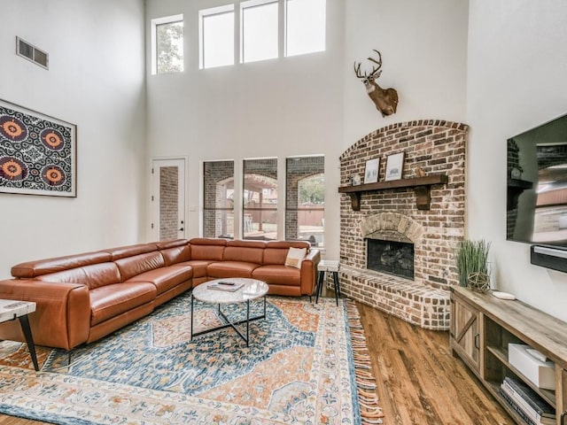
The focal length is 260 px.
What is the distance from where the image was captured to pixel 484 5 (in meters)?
2.70

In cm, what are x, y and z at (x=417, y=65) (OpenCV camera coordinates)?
(177, -194, 342)

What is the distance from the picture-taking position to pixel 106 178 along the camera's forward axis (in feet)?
14.7

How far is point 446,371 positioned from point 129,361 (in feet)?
8.41

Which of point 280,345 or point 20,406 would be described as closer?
point 20,406

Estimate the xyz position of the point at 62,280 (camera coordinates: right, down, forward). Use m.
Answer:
(-2.20, 0.67, 2.58)

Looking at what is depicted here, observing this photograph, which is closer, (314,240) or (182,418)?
(182,418)

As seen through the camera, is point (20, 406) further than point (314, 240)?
No

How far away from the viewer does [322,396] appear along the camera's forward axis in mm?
1745

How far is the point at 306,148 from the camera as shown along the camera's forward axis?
4648mm

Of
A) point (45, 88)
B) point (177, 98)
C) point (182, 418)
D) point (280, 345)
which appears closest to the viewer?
point (182, 418)

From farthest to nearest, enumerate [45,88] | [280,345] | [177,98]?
[177,98] > [45,88] > [280,345]

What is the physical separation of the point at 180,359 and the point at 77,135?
3.74 metres

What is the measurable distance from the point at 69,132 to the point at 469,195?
17.8 ft

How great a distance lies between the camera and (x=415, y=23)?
3436 mm

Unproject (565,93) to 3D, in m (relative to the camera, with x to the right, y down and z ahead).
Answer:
(1.84, -0.78, 1.69)

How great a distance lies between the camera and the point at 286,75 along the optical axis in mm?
4738

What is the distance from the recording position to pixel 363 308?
3375 millimetres

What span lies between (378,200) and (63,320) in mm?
3755

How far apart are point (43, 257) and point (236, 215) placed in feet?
9.40

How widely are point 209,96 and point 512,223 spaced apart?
16.7 ft

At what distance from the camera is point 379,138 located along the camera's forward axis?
3.78 metres

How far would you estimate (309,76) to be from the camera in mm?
4617
